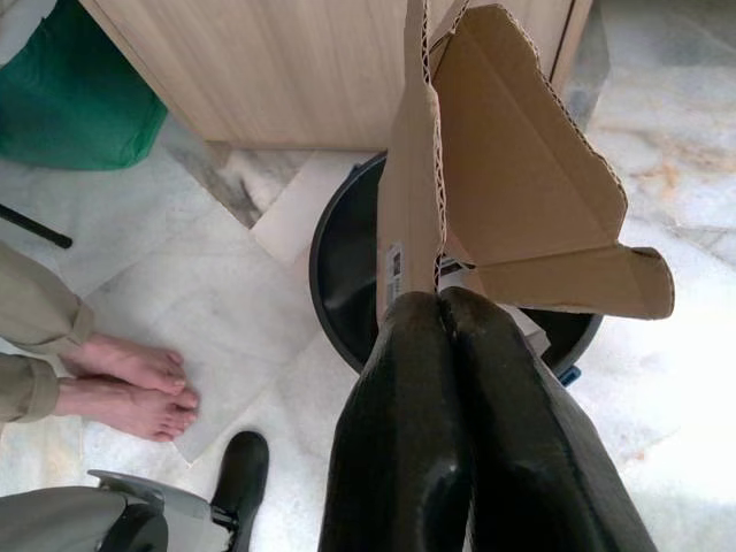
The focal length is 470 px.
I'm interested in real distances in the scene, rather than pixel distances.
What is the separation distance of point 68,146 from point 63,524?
777 millimetres

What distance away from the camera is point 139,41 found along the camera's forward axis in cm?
60.1

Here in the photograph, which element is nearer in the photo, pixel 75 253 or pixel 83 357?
pixel 83 357

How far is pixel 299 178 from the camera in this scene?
85.0 centimetres

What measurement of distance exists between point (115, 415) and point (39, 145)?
1.761ft

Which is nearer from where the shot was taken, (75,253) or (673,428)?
(673,428)

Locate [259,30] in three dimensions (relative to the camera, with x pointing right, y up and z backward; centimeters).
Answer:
(-12.7, 28.8, -54.6)

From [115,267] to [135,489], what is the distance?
58.4cm

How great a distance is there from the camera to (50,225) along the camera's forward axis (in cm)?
91.8

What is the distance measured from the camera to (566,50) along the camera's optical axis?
1.645ft

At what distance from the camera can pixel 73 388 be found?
2.248 ft

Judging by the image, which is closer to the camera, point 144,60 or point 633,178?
point 144,60

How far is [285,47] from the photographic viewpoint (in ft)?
1.854

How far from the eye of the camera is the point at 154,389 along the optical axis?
0.714 meters

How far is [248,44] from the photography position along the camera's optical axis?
22.51 inches

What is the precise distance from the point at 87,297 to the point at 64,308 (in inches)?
9.31

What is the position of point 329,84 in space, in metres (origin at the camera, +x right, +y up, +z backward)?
(-0.050, 0.254, -0.619)

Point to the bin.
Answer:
(339, 270)
